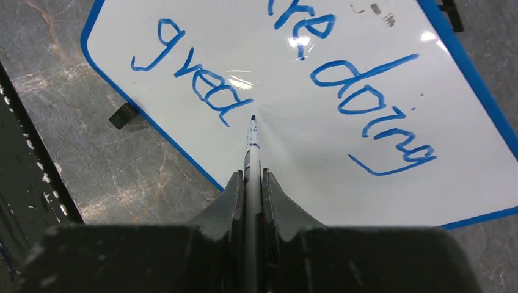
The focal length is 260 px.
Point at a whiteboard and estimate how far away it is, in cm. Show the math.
Pixel: (387, 138)
Edge pixels: (142, 113), (501, 113)
Size in the image = 501 - 142 = 359 px
True size ≈ 25.5 cm
Depth = focal length · true size / size in the image = 260 · 25.5 / 359 = 18.5 cm
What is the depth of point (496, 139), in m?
0.157
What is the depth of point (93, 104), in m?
0.245
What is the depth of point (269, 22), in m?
0.159
